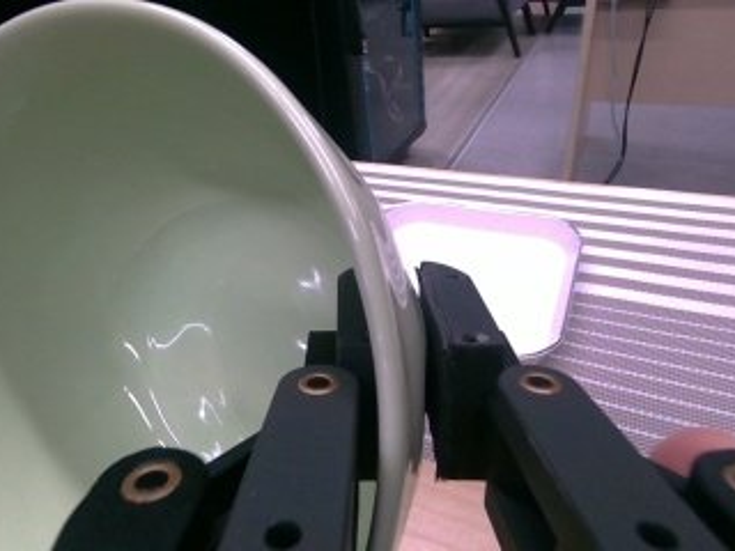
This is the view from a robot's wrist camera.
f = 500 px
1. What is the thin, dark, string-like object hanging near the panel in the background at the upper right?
It is a cable.
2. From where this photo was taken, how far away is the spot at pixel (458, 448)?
7.5cm
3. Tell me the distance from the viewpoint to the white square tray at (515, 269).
35.2cm
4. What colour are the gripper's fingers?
Black
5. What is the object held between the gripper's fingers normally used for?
It is normally used for holding food.
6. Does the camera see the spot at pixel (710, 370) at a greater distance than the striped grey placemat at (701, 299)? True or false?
False
